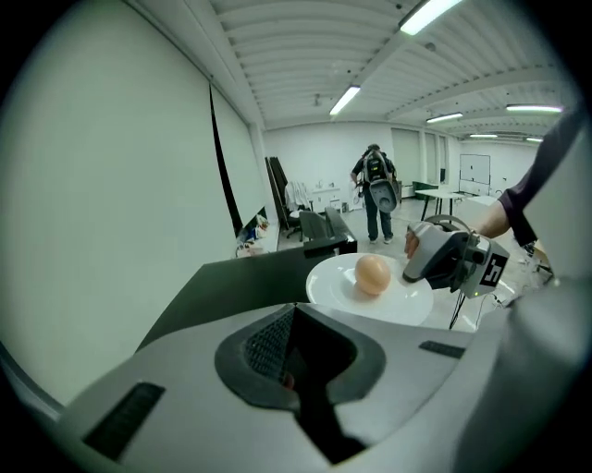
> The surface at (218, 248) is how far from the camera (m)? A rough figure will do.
Roughly 1.11 m
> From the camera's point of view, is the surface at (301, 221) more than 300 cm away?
No
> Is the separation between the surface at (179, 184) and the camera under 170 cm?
Yes
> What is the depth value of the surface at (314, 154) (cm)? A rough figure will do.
Roughly 362 cm
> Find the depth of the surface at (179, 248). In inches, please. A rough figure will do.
Roughly 26 in
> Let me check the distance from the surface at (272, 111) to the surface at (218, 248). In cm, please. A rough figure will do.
Roughly 338 cm
